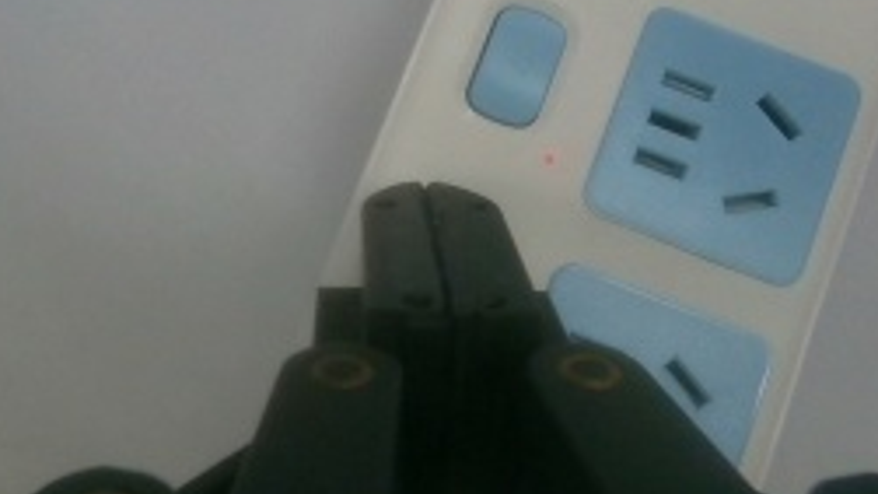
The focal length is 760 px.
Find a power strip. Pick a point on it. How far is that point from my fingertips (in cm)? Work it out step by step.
Where the fingertips would meet: pixel (415, 240), depth ≈ 11.2 cm
Power strip: pixel (648, 85), depth ≈ 11.6 cm
Forward = object depth − fingertip depth = 11.6 − 11.2 = 0.4 cm
Right of the fingertips ≈ 3.6 cm
Down from the fingertips ≈ -2.3 cm
Distance = √(forward² + right² + down²) = √(0.4² + 3.6² + (-2.3)²) = 4.3 cm
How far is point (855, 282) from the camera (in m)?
0.143
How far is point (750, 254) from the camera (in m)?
0.113
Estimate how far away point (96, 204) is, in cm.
14.5
